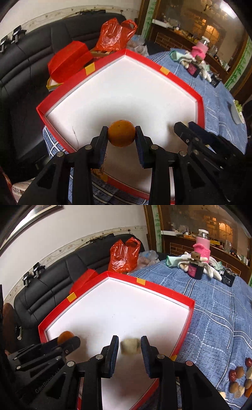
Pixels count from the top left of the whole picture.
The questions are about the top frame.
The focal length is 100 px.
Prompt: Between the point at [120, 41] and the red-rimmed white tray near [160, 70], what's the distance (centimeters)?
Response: About 57.2 centimeters.

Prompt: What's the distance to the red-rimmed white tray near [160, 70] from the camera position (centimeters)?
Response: About 23.1 centimeters.

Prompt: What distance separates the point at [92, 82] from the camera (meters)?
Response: About 0.180 meters.

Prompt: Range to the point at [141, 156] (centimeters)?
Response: About 7.1 centimeters.

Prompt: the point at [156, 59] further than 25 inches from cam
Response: No.

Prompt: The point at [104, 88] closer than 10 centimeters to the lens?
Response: No.

